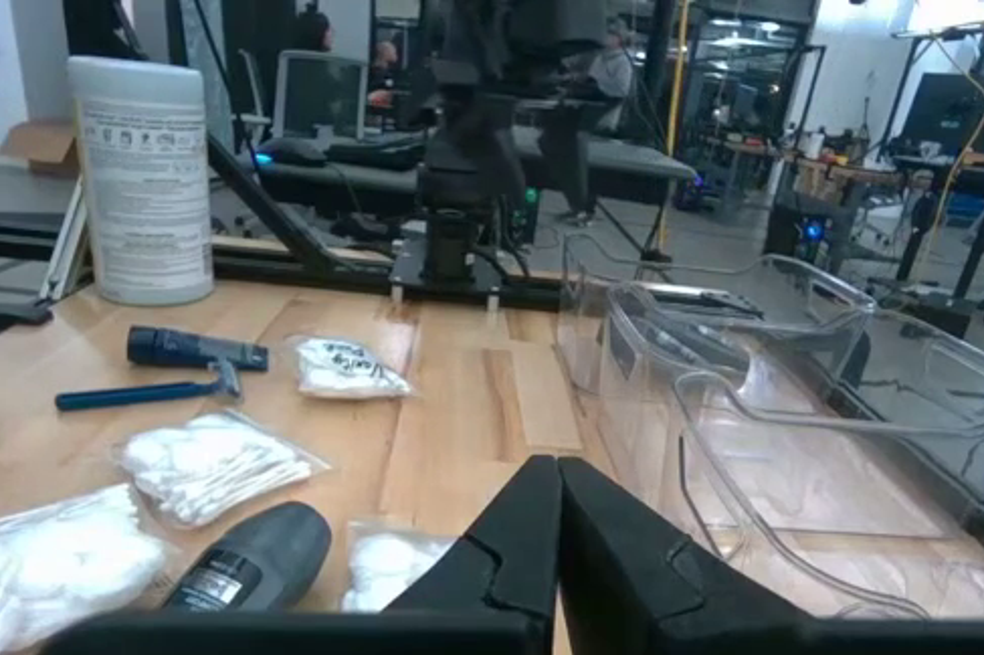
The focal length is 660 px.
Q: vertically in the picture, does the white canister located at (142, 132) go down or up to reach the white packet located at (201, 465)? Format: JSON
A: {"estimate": "down"}
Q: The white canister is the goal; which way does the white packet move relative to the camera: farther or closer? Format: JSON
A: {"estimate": "farther"}
